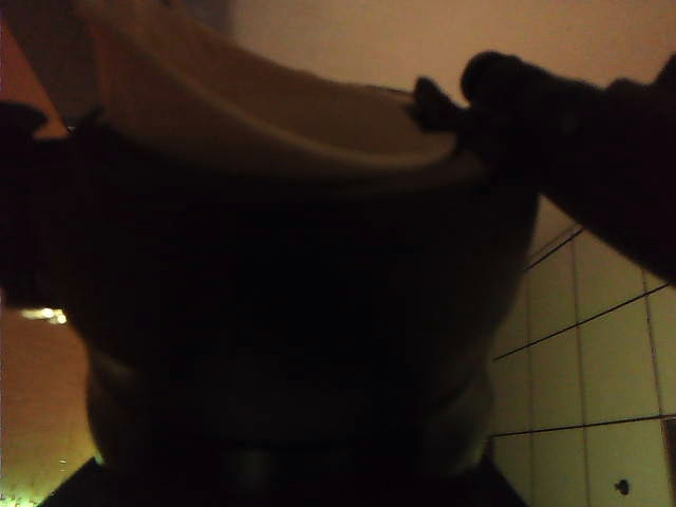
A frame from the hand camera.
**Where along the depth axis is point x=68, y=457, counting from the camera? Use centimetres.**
~77.8 centimetres

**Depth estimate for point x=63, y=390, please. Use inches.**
~28.3 inches

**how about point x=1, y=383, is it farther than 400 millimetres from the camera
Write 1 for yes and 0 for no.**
1

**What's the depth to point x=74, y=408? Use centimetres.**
~76.9 centimetres

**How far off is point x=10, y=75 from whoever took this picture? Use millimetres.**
~466 millimetres

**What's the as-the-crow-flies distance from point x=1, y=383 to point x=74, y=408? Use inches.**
~9.7 inches

